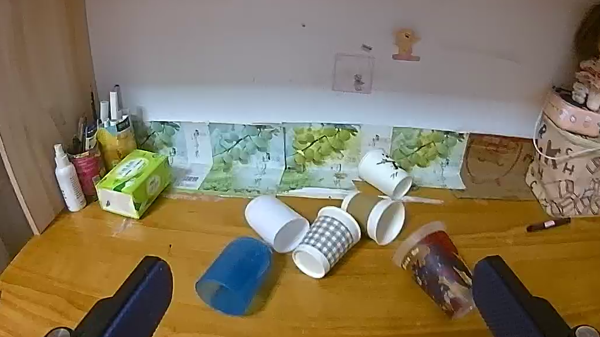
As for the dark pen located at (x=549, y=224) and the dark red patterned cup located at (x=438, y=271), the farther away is the dark pen.
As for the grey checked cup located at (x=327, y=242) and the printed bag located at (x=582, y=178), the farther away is the printed bag.
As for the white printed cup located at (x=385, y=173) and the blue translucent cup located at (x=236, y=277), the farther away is the white printed cup.
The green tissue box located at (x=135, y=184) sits 55 cm from the camera.
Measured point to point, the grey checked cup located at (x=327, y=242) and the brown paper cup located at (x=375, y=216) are 9 cm apart.
